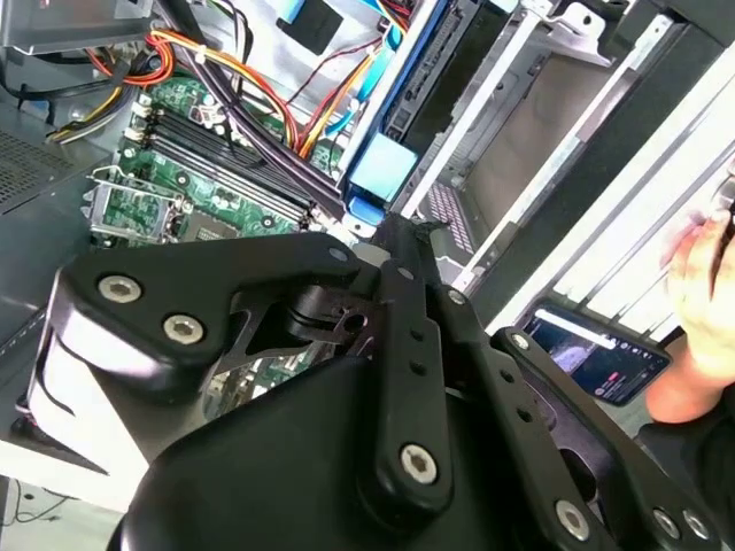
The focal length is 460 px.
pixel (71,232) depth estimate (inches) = 14.0
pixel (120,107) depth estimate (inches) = 13.0
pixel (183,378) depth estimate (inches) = 2.7
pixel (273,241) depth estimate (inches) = 4.1
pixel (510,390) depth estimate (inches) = 3.6
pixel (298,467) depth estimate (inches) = 2.5
